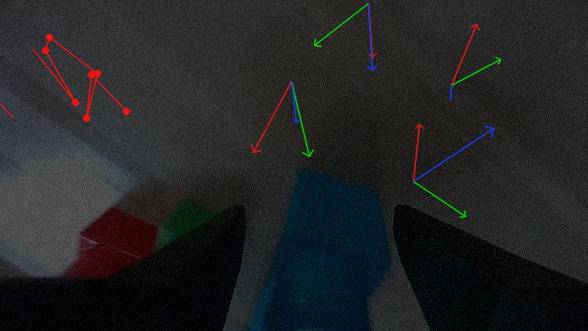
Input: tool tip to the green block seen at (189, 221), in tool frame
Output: 53 mm to the left; 6 mm down; 8 mm forward
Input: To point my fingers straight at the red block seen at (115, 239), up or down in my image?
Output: Down
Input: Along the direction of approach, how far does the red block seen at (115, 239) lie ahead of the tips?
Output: 9 mm
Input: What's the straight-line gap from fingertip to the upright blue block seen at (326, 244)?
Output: 26 mm
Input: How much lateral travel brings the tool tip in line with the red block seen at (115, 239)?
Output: 86 mm to the left
